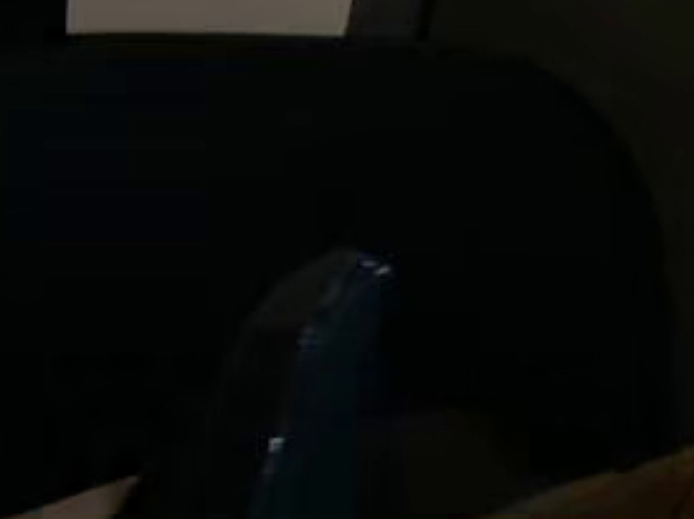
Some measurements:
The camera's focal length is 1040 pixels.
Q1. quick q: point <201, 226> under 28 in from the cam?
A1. Yep.

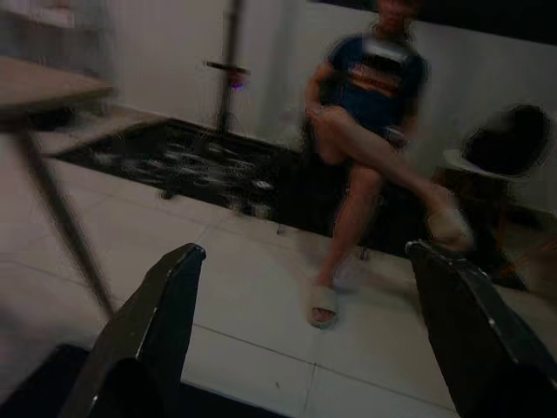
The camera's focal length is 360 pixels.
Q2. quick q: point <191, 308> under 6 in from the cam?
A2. Yep.

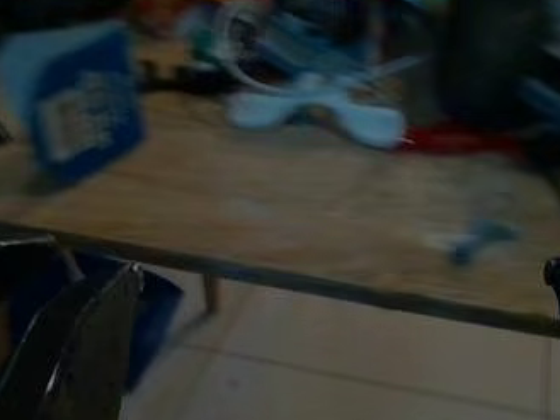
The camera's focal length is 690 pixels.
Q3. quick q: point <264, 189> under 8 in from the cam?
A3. Nope.

